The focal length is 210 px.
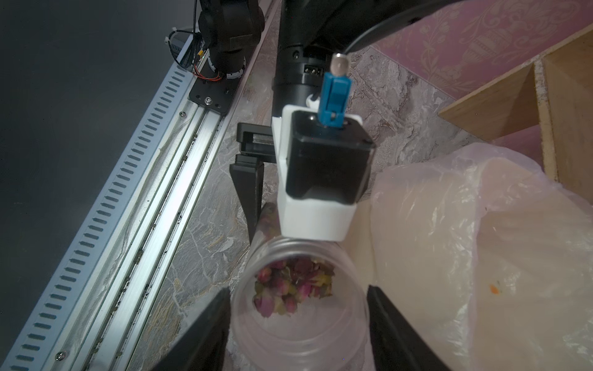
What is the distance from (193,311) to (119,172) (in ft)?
0.770

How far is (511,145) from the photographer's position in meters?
0.602

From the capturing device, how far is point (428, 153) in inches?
21.56

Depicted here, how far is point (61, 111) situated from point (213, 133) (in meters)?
0.220

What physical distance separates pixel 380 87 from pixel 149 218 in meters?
0.574

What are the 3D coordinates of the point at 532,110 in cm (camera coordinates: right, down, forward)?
(56.2, -15.8, 49.3)

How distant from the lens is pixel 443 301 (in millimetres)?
164

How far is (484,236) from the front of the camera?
1.061 feet

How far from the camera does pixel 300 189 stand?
0.079 m

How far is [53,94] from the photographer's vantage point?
32.1cm

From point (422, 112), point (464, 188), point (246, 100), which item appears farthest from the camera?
point (422, 112)

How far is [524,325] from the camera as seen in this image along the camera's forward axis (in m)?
0.255

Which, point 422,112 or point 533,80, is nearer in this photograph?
point 533,80

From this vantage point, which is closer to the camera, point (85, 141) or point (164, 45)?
point (85, 141)

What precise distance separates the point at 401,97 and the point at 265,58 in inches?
14.46

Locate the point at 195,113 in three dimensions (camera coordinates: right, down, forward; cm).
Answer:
(-18.7, -11.9, 38.3)

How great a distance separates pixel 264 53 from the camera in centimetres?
45.4
